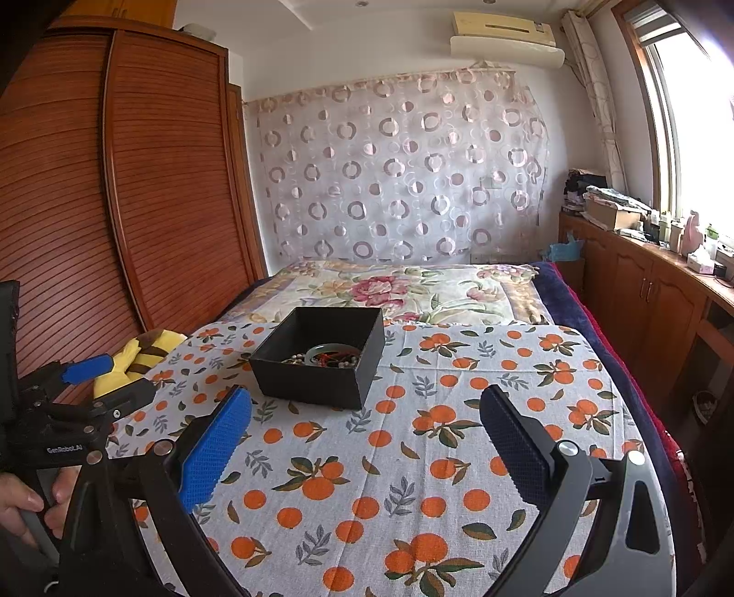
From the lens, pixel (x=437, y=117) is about 65.0 in away.
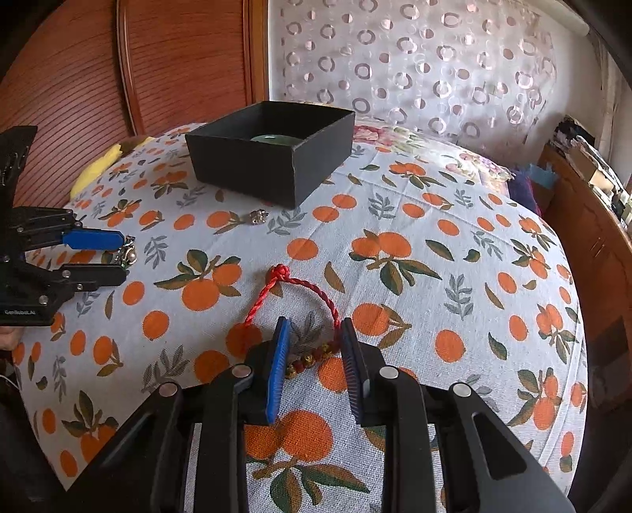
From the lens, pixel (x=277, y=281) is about 5.9 in away.
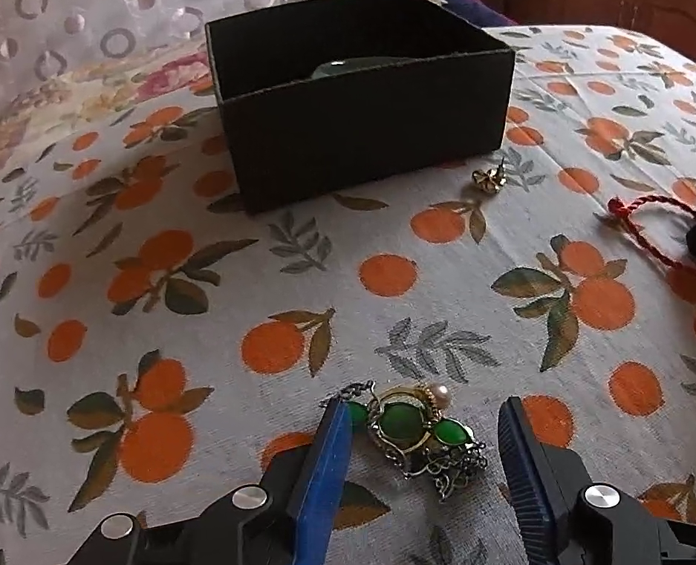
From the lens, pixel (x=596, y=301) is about 5.9 in away.
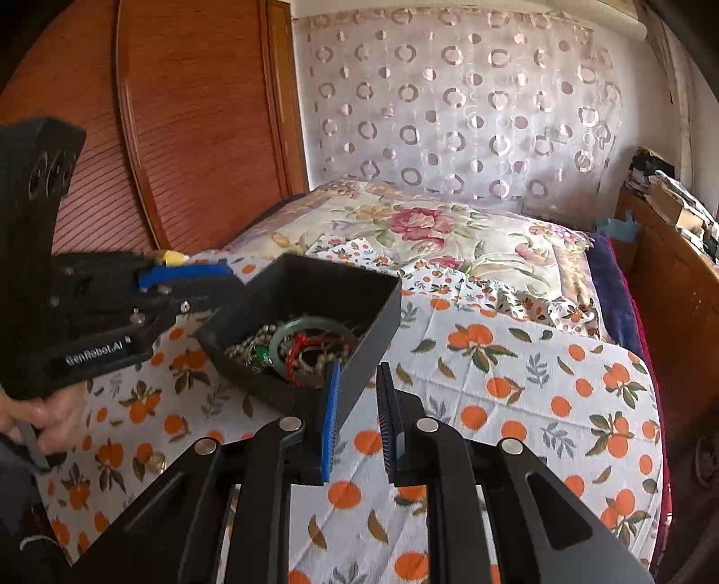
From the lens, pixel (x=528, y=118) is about 48.8 in away.
